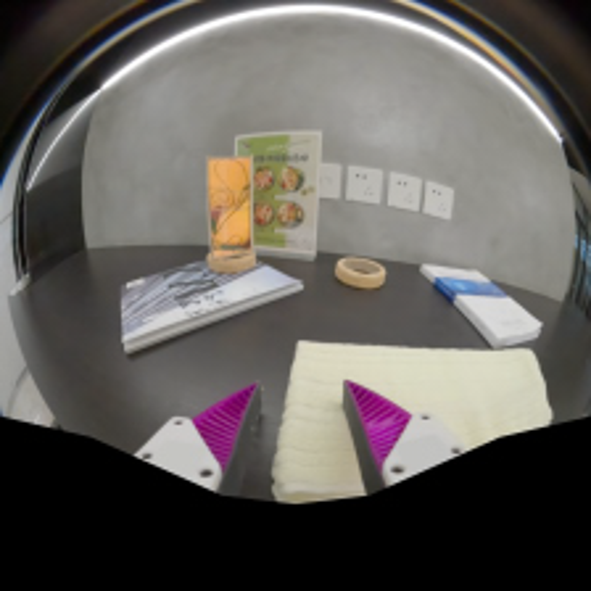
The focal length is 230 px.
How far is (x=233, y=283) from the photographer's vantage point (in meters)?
0.395

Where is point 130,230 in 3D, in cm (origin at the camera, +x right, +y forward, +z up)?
(-60.3, 65.6, 23.4)

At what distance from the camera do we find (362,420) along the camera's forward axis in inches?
4.14

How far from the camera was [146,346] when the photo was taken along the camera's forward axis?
0.249 metres

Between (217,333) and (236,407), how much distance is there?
0.180 m

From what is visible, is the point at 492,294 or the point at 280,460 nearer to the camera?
the point at 280,460

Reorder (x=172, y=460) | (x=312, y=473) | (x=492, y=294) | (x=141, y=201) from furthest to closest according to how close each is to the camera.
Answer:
(x=141, y=201) > (x=492, y=294) > (x=312, y=473) > (x=172, y=460)

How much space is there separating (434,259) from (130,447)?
709 mm

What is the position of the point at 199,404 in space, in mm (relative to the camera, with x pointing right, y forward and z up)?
(-92, 188, -105)

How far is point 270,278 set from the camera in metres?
0.417

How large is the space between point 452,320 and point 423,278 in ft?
0.584

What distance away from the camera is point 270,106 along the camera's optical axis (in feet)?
1.437

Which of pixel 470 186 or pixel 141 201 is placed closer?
pixel 470 186

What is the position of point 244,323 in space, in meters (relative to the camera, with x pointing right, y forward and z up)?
(-0.072, 0.313, -0.039)

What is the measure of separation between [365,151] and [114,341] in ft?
2.064

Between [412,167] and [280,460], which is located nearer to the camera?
[280,460]

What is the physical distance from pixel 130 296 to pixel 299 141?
0.470 m

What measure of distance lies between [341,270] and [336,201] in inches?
8.13

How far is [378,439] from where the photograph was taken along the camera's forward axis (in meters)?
0.086

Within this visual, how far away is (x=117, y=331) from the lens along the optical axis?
26.7 centimetres

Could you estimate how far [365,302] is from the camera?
0.378m

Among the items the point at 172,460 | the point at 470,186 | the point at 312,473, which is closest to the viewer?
the point at 172,460

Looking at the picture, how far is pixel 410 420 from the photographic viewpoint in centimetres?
9.2
